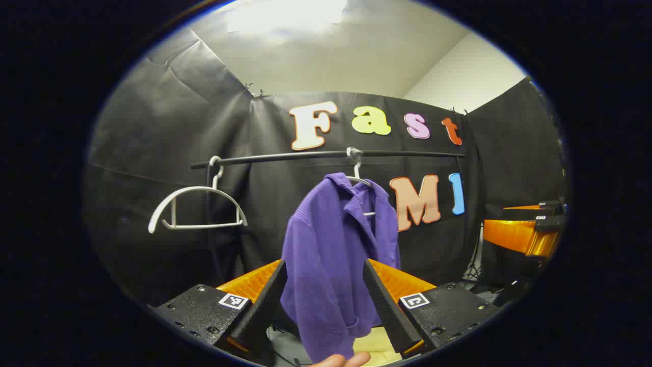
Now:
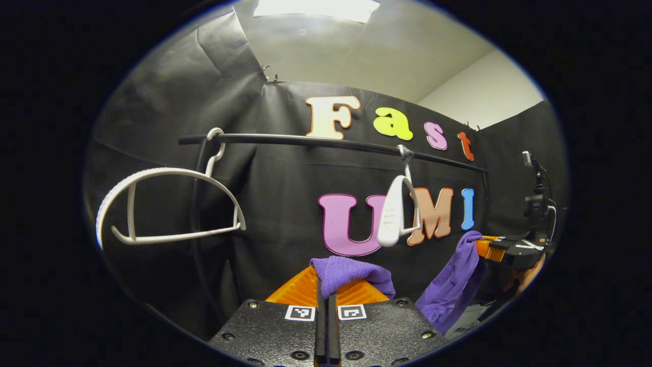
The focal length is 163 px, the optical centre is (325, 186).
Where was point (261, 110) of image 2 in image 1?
[251, 126]
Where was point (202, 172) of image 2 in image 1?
[210, 186]
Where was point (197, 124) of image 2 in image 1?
[201, 150]
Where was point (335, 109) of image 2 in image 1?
[315, 116]
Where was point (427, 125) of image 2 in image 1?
[407, 117]
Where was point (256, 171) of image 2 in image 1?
[254, 178]
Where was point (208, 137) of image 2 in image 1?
[210, 164]
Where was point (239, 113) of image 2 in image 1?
[234, 133]
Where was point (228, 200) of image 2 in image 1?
[232, 203]
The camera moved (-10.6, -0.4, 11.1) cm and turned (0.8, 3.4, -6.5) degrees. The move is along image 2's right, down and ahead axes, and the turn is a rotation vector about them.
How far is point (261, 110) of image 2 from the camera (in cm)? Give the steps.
Match in image 1: (251, 126)
Lens distortion: too large to triangulate
Depth by eye ≈ 67.4 cm
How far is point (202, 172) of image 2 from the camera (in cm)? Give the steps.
Match in image 1: (210, 186)
Lens distortion: too large to triangulate
Depth by eye ≈ 19.5 cm
